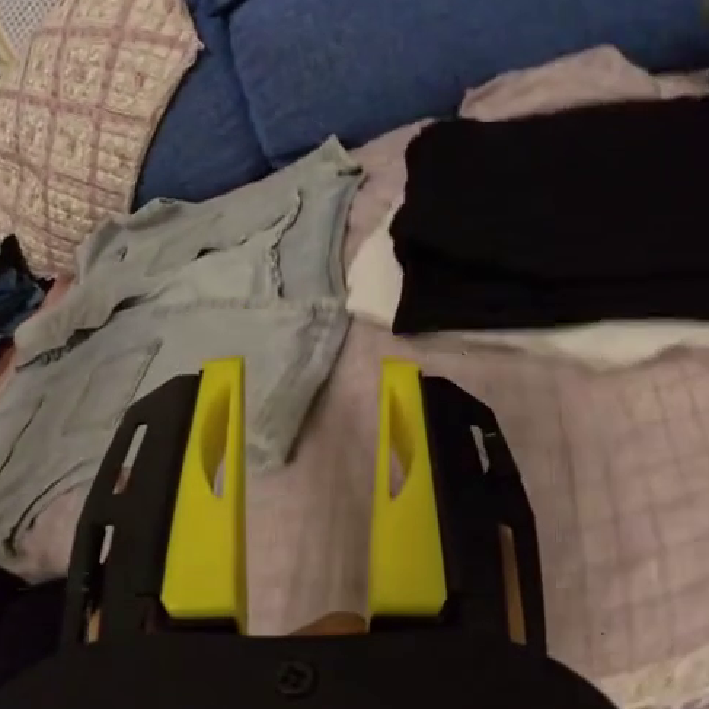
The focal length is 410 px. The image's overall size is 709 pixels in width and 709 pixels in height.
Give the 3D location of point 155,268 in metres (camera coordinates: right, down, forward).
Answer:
(-0.564, -0.249, 1.078)

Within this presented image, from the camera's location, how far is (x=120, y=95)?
1.108 metres

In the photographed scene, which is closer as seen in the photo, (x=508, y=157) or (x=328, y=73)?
(x=508, y=157)

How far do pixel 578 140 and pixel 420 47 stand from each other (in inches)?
22.98

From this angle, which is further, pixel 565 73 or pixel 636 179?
pixel 565 73

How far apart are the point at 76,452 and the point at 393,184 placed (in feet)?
2.613

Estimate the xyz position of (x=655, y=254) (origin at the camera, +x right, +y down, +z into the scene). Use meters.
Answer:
(0.311, -0.105, 0.356)

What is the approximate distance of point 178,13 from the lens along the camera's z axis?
1.003 metres

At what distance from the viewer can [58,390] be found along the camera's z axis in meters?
0.834

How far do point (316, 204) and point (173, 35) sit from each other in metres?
0.864

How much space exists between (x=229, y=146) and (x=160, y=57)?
1.290 ft

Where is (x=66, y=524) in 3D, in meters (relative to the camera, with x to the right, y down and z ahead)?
(-0.421, 0.247, 0.481)

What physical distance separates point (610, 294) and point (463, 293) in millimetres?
157

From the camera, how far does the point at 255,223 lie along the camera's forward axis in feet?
3.210

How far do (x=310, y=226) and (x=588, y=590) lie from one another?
0.761 meters

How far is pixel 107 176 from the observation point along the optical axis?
1257 mm

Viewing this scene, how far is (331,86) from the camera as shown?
99.9 cm

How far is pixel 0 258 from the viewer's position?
1.466m

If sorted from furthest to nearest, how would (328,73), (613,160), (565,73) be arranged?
(328,73) > (565,73) > (613,160)

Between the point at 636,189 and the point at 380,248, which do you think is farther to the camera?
the point at 380,248

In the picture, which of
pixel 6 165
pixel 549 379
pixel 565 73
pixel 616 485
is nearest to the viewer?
pixel 616 485

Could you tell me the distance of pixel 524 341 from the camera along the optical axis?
15.57 inches

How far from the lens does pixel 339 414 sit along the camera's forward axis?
0.441 m
